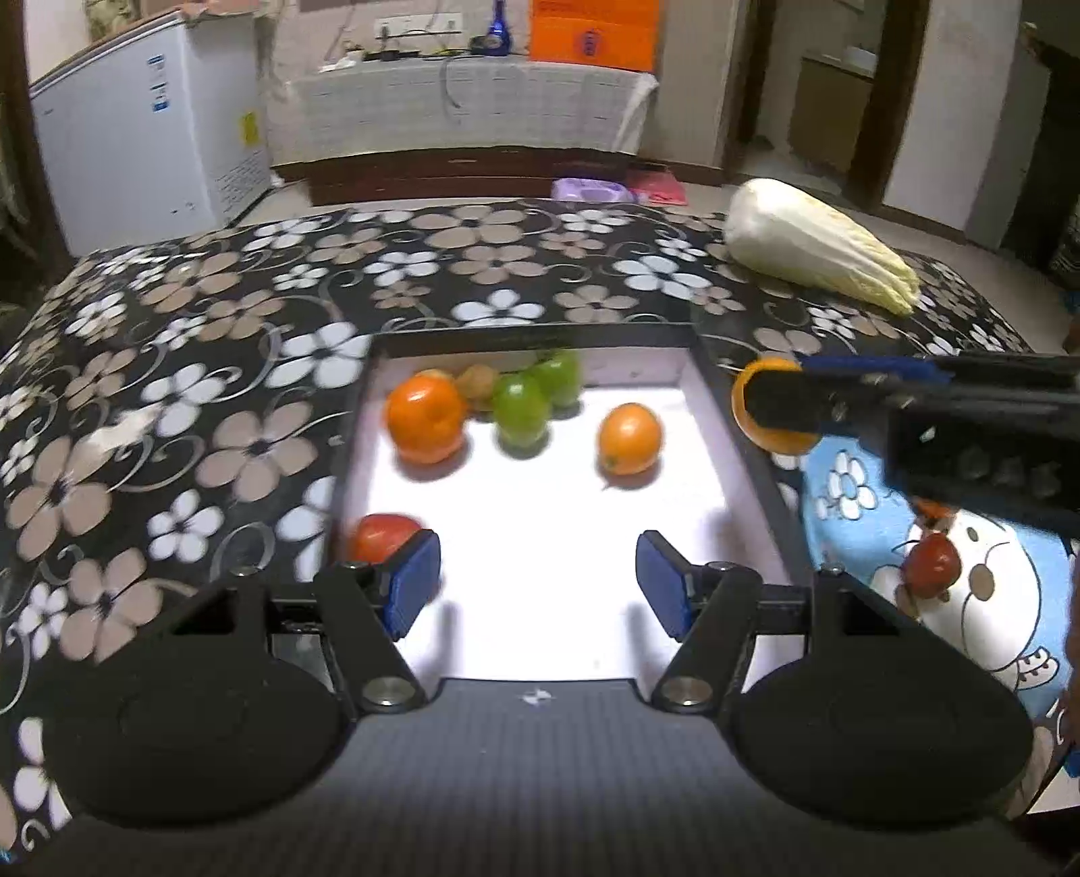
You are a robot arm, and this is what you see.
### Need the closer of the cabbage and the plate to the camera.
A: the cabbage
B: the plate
B: the plate

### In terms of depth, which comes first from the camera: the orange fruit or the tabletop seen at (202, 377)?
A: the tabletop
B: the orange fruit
B: the orange fruit

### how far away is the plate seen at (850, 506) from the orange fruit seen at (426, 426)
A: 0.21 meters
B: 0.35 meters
A: 0.21 meters

